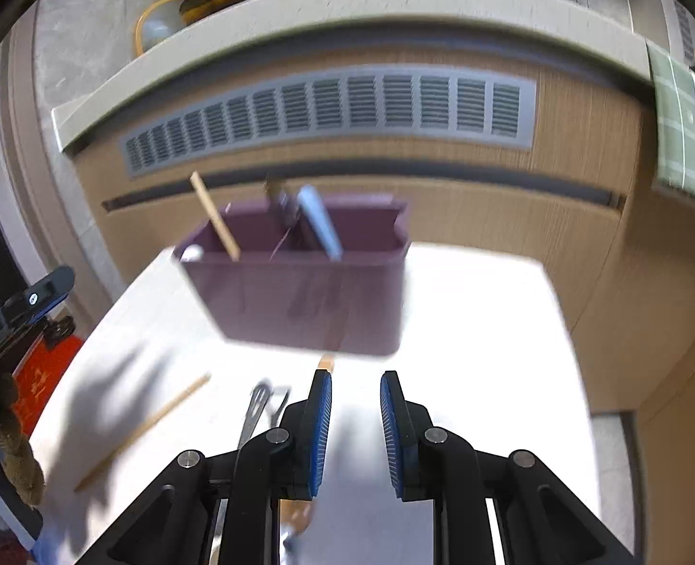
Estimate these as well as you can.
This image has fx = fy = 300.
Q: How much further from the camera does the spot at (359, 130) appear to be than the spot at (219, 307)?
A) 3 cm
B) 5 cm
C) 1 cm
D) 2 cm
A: B)
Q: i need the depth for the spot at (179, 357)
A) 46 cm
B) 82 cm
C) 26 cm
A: C)
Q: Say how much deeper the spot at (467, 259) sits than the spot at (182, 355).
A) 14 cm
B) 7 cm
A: B)
